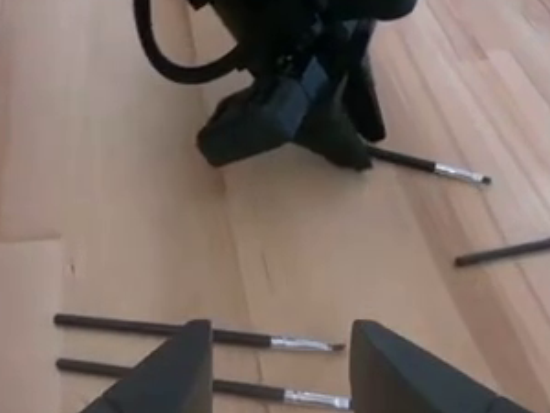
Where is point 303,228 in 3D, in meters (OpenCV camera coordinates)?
(0.015, 0.013, 0.342)

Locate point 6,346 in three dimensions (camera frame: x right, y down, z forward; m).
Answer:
(-0.126, 0.065, 0.266)

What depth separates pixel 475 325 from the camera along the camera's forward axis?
0.318m

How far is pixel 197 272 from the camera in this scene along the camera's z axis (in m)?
0.310

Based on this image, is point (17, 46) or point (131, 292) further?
point (17, 46)

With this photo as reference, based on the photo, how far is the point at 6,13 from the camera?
42.9cm

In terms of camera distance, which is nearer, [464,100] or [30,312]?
[30,312]

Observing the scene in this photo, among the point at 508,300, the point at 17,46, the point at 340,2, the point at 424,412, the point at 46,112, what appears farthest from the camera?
the point at 17,46

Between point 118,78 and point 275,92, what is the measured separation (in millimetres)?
140

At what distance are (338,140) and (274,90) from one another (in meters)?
0.061

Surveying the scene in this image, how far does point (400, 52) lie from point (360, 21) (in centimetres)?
15.8

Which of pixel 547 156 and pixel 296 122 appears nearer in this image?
pixel 296 122

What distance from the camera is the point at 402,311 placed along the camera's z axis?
316 millimetres

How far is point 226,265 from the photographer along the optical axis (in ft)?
1.038

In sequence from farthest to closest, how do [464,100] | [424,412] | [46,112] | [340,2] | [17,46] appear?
[464,100]
[17,46]
[46,112]
[340,2]
[424,412]

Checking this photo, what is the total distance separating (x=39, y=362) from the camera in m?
0.263

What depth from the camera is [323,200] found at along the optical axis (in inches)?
14.10

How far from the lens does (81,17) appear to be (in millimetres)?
440

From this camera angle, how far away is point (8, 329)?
271 mm

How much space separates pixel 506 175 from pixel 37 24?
341mm

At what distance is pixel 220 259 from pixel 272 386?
0.075 meters

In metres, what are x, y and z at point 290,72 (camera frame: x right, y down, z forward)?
(0.007, -0.071, 0.325)

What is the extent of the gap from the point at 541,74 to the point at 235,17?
28.3 cm
